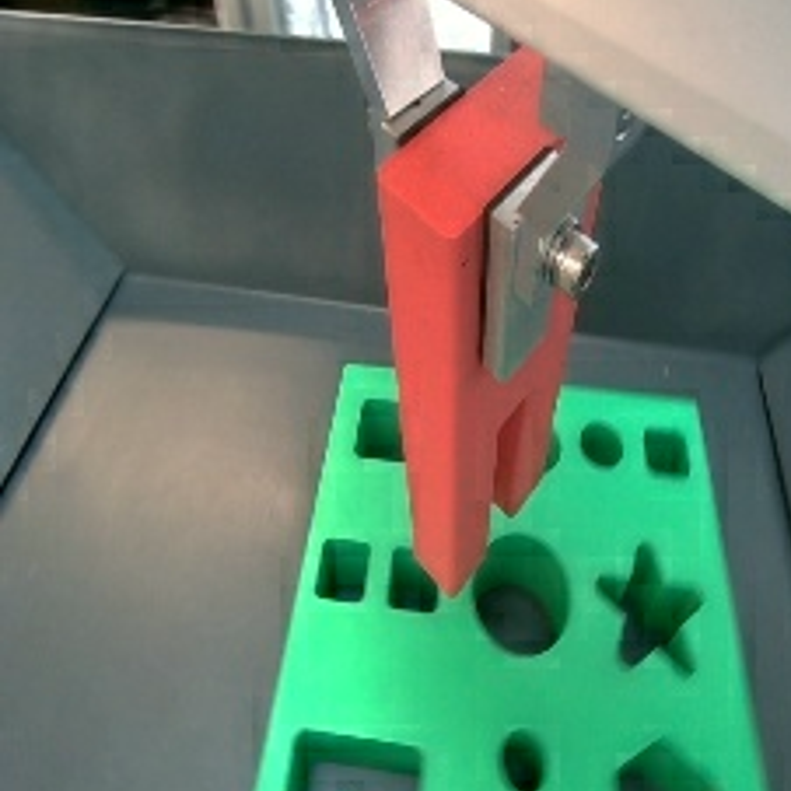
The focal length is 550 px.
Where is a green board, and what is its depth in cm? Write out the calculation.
Position in the image: (582, 698)
Endpoints: (295, 616), (733, 616)
Size in the image = 733 - 295 = 438 px
Actual size: about 22.6 cm
Distance = focal length * actual size / size in the image = 550 * 22.6 / 438 = 28.4 cm
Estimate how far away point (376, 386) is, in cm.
35.2
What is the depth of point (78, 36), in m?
0.377
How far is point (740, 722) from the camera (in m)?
0.257
